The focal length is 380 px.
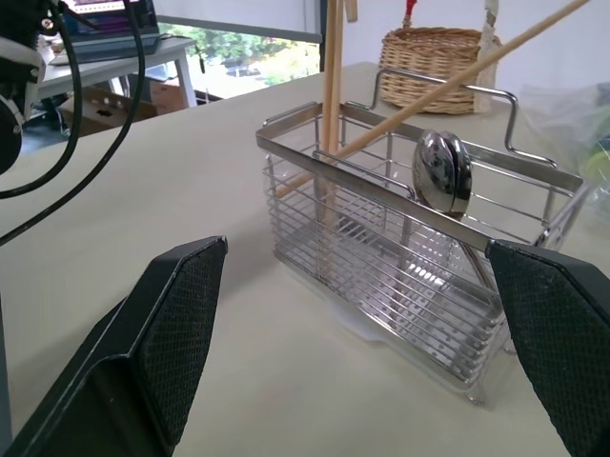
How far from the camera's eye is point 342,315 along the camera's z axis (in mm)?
306

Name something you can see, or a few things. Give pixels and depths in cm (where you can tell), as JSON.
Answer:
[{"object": "woven wicker basket", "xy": [438, 54], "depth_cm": 59.8}, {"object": "mirror-glossy metal spoon", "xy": [442, 172]}, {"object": "wire basket", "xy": [381, 257]}]

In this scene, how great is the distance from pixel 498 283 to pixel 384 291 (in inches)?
6.57

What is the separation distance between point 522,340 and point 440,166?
0.120 meters

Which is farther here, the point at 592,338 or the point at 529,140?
the point at 529,140

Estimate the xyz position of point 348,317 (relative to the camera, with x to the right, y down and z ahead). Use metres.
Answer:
(0.039, 0.072, 0.304)

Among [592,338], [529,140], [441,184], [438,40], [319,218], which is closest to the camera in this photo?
[592,338]

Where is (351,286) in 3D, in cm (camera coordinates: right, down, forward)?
(4.0, 4.4, 29.1)

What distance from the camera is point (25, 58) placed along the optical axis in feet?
0.845

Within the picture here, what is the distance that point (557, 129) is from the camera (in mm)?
494

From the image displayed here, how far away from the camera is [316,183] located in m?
0.250

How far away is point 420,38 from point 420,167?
65.1cm

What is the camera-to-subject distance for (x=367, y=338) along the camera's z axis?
0.287 m

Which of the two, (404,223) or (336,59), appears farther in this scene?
(336,59)

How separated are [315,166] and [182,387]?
186 mm

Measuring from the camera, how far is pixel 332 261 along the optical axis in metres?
0.291

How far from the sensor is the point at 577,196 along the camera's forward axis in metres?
0.202

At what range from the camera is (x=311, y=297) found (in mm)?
323
